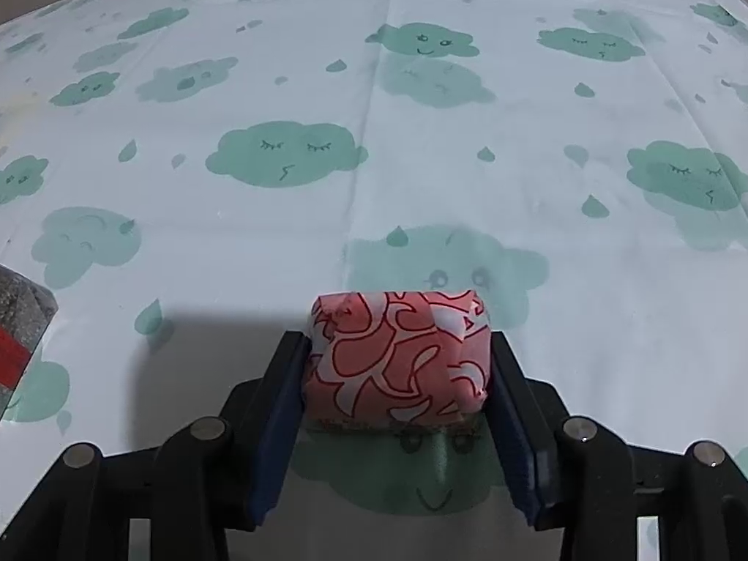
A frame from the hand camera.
> Width of the soft pink-wrapped snack greater than 9 cm? Return JSON.
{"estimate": false}
